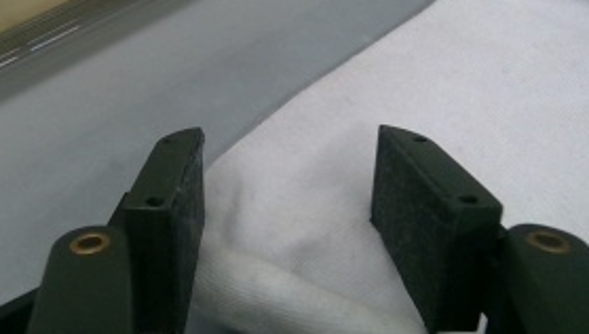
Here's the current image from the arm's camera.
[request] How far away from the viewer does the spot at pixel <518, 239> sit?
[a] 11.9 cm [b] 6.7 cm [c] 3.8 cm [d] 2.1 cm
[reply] [b] 6.7 cm
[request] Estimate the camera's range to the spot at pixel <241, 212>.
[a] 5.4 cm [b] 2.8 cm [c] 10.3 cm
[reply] [c] 10.3 cm
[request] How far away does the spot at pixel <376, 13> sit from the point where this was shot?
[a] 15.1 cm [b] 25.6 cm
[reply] [a] 15.1 cm
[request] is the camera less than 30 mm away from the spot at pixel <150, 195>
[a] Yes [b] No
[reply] [b] No
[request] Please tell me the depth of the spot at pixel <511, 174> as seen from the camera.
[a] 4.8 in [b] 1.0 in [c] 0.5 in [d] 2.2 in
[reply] [a] 4.8 in
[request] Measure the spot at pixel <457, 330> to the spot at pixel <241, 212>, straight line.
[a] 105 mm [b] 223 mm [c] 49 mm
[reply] [c] 49 mm
